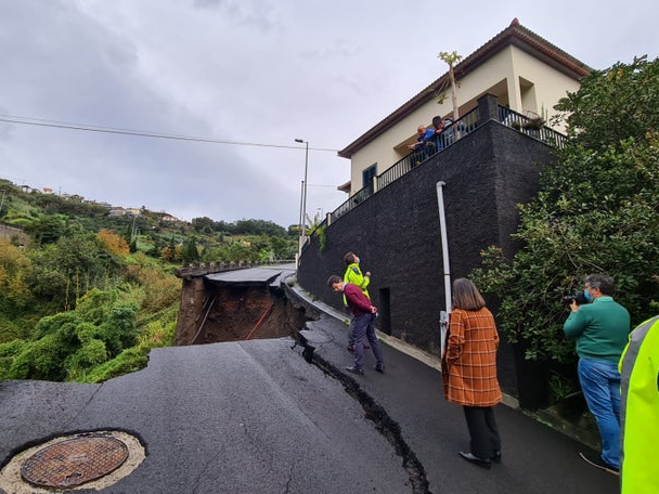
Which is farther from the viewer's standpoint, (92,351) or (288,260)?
(288,260)

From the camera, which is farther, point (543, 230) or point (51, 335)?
point (51, 335)

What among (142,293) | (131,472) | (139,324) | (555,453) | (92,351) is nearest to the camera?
(131,472)

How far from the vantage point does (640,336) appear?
56.7 inches

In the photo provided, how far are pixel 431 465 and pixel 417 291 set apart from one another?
3.96 metres

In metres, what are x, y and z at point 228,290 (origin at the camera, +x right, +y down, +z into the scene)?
(-5.19, 2.21, 15.83)

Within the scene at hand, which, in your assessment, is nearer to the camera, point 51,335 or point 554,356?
point 554,356

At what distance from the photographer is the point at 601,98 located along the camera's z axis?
619 cm

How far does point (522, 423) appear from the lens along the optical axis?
4.35m

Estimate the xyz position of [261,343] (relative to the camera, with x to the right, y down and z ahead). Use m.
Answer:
(-1.55, 2.16, 7.09)

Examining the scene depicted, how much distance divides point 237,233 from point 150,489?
7385 cm

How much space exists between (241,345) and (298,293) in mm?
6847

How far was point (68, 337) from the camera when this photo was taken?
26.3ft

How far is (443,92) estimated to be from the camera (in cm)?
1119

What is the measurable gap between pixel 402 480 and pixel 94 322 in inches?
396

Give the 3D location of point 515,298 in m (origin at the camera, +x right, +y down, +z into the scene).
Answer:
(2.52, 0.71, 4.81)

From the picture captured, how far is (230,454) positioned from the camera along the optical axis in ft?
10.1

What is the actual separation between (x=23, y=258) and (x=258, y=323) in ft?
52.4

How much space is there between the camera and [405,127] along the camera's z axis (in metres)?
13.3

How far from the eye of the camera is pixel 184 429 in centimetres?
341

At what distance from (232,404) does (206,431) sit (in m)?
0.72

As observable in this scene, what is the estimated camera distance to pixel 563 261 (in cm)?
454

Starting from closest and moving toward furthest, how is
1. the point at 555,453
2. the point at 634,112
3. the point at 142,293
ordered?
the point at 555,453, the point at 634,112, the point at 142,293
